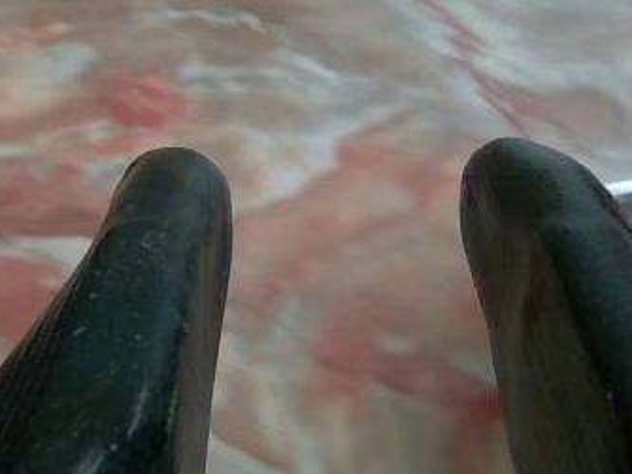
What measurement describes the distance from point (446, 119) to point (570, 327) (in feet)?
0.945

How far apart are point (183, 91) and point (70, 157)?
0.229 ft

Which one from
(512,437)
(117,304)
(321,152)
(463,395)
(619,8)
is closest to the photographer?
(117,304)

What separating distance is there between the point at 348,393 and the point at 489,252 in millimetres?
127

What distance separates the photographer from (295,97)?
1.132ft

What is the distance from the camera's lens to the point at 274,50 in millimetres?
382

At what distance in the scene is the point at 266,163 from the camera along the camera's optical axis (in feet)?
0.985

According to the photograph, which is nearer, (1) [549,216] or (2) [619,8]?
(1) [549,216]

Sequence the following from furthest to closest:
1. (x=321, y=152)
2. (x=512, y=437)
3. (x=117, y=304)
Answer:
(x=321, y=152) > (x=512, y=437) > (x=117, y=304)

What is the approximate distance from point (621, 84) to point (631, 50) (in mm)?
56

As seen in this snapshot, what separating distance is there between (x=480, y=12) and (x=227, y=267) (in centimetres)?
40.9

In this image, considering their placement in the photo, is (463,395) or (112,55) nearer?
(463,395)

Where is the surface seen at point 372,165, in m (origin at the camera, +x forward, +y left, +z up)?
(0.310, -0.023, 0.029)

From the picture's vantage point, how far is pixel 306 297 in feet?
0.802

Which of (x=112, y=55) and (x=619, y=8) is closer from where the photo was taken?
(x=112, y=55)

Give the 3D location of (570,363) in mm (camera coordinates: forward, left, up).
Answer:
(69, -22, -11)

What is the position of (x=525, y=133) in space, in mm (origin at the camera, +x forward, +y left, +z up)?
(349, -96, 48)

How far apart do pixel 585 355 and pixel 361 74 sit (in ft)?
1.051

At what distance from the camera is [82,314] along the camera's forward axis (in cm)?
6.6

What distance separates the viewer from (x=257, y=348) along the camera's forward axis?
22.5cm

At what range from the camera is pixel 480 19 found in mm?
457

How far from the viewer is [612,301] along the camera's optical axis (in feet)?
0.225

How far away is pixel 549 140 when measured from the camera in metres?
0.346
